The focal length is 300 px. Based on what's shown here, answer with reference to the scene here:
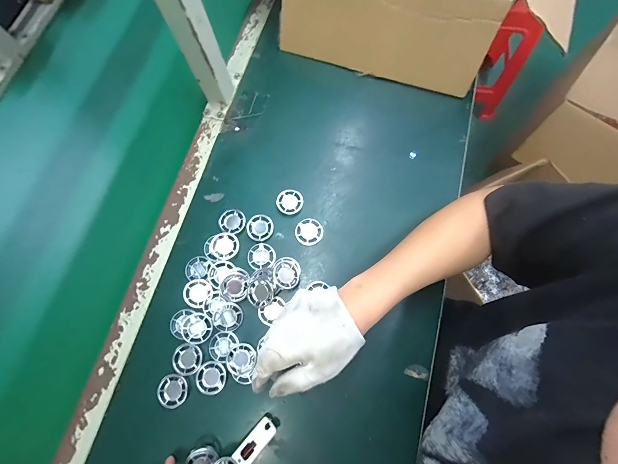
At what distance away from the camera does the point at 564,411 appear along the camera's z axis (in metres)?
0.213

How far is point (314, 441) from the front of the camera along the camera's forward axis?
0.388 metres

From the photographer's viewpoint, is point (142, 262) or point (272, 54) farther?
point (272, 54)

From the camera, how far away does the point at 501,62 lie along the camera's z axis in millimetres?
1435

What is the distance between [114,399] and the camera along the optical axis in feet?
1.298

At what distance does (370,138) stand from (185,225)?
1.063 ft

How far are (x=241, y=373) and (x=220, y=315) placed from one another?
0.080 m

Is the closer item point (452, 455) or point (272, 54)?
point (452, 455)

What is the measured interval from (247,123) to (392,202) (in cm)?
27.5

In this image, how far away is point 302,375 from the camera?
12.14 inches

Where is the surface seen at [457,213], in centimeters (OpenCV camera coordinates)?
(18.8, -2.4, 37.9)

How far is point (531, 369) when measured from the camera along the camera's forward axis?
25.5cm

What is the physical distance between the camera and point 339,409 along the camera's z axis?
1.294ft

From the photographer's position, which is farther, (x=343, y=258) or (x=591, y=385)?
(x=343, y=258)

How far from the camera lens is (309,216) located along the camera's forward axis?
0.456 meters

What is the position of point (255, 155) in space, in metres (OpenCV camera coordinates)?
(-0.089, -0.126, 0.494)

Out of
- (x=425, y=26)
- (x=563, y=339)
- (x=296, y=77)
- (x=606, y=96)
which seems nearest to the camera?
(x=563, y=339)

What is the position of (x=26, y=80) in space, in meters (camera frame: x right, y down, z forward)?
(-0.543, -0.291, 0.574)

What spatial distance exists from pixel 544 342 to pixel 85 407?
53.8 centimetres

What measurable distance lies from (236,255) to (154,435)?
0.830ft

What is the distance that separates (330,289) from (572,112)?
100.5 centimetres

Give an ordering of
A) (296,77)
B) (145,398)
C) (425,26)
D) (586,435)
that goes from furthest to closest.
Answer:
(296,77) → (425,26) → (145,398) → (586,435)

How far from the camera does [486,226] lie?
1.171 feet
